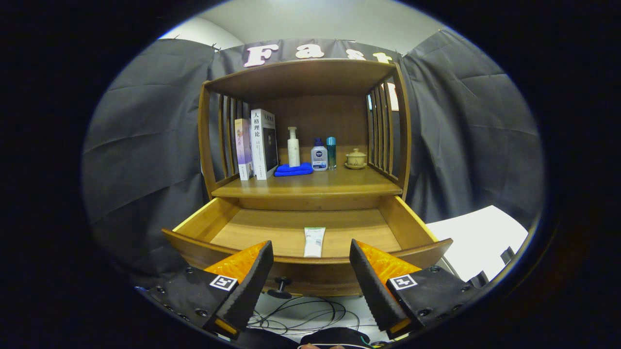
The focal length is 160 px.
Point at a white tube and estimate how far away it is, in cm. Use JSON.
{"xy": [313, 233], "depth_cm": 37.9}
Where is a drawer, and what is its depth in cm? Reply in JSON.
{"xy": [225, 227], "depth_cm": 41.4}
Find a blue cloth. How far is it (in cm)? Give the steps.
Position in the image: (304, 168)
Endpoints: (276, 170), (312, 168)
Size in the image = √((312 - 276)² + (170 - 168)²) = 36 px
Actual size ≈ 12.5 cm
Depth = focal length · actual size / size in the image = 160 · 12.5 / 36 = 55.6 cm
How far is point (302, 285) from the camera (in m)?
0.188
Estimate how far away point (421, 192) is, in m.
0.942
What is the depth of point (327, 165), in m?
0.598
